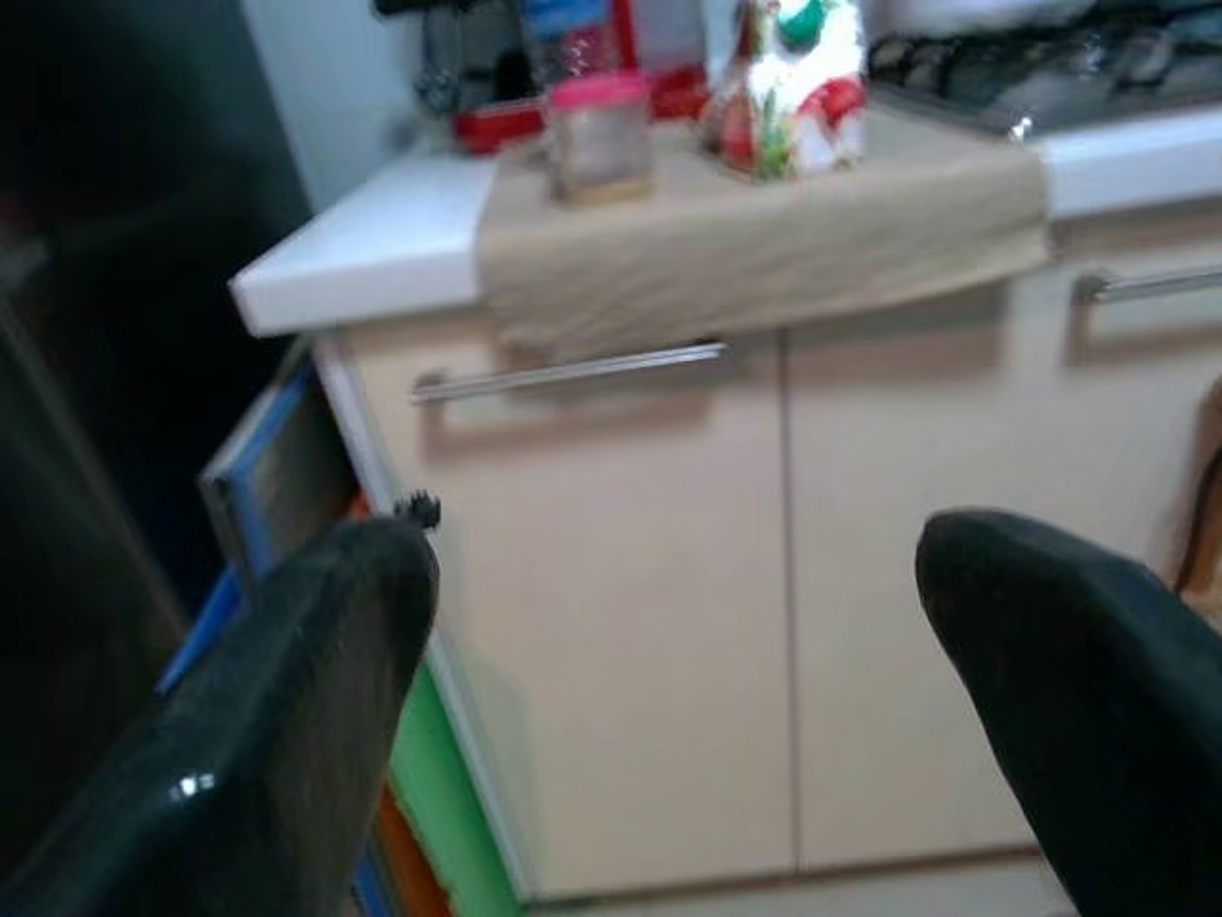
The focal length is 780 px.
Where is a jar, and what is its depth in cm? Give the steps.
Location: (602, 140)
Opposite edges: (548, 137), (649, 133)
Size in pixels = √((649 - 548)² + (137 - 133)²) = 101 px
Real size ≈ 6.2 cm
Depth = focal length · real size / size in pixels = 780 · 6.2 / 101 = 47.9 cm
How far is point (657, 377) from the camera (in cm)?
52.0
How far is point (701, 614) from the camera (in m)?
0.633
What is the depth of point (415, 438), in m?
0.538
